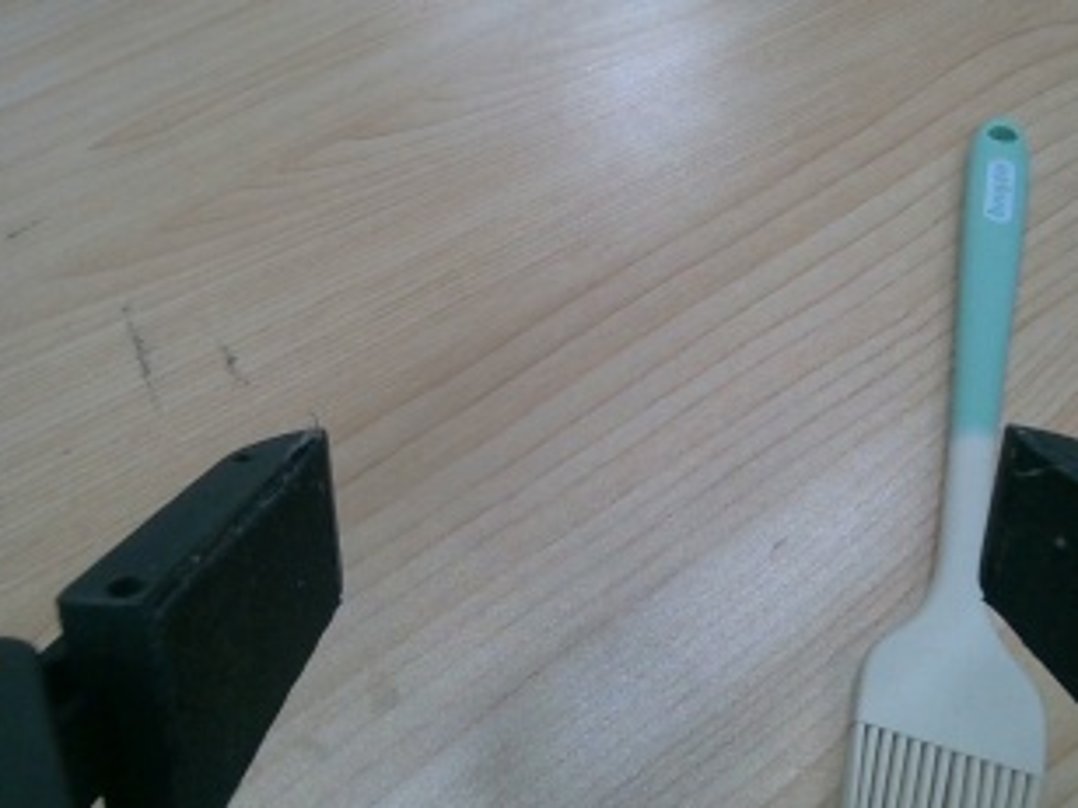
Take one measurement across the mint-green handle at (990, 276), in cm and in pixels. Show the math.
Real size ≈ 1.3 cm
Edge pixels: (961, 274), (1017, 278)
Size in pixels = √((1017 - 961)² + (278 - 274)²) = 56 px
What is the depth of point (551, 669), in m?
0.15
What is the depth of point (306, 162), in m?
0.24
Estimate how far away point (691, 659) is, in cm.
14.9
